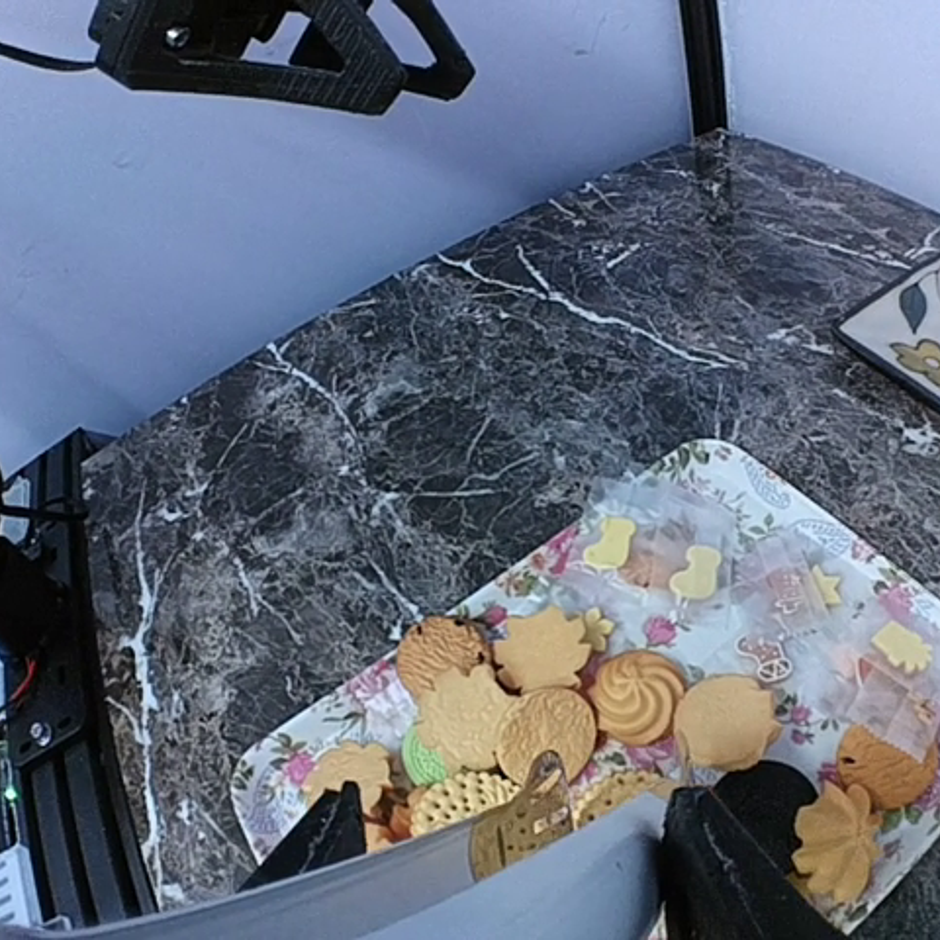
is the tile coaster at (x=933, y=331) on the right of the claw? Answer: Yes
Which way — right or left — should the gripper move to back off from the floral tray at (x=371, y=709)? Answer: right
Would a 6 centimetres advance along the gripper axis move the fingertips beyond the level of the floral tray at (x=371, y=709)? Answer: No
